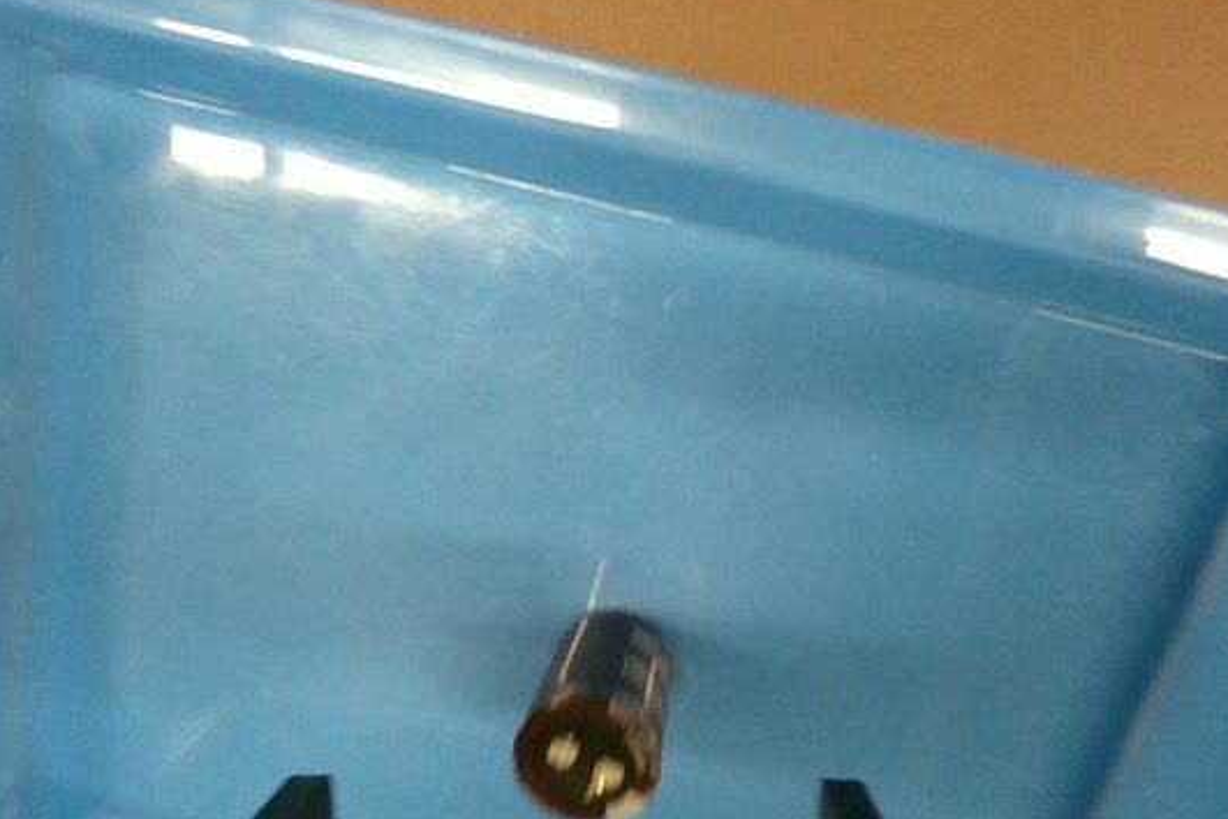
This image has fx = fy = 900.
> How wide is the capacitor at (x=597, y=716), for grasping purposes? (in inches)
1.1 inches
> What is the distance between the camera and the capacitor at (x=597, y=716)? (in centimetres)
17.5 centimetres
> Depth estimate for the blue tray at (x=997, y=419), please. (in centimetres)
19.8 centimetres
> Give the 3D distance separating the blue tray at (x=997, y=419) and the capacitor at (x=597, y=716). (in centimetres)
10.9 centimetres
